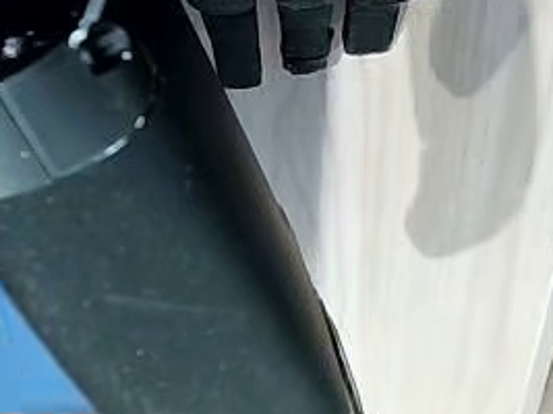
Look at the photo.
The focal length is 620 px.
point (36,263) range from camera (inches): 2.5
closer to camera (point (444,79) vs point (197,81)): point (197,81)
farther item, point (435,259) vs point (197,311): point (435,259)
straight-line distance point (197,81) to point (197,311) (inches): 1.0
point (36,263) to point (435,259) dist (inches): 4.9
